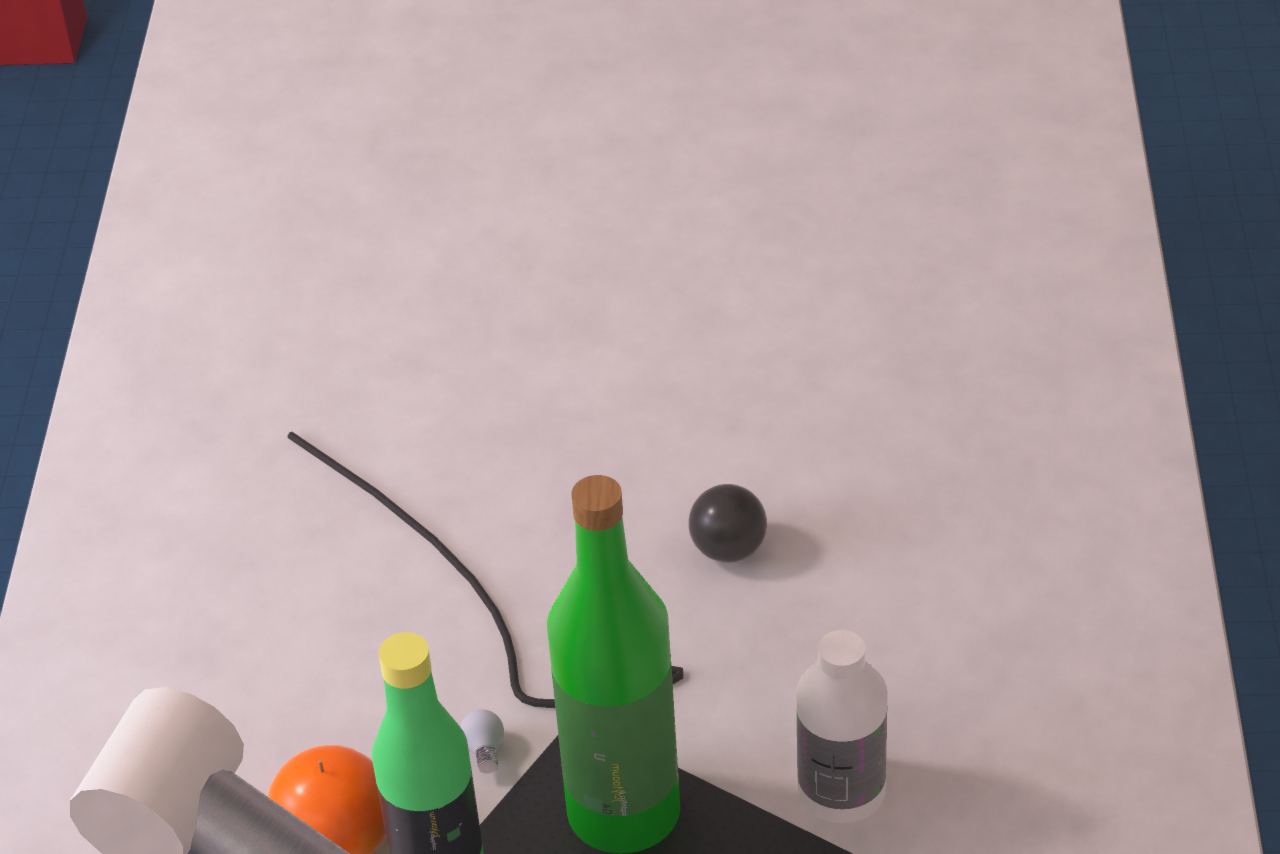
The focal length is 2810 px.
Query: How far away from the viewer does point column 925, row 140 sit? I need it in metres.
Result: 2.37 metres
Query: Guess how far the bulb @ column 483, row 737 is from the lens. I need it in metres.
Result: 1.90 metres
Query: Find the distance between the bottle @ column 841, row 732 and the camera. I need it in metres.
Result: 1.80 metres
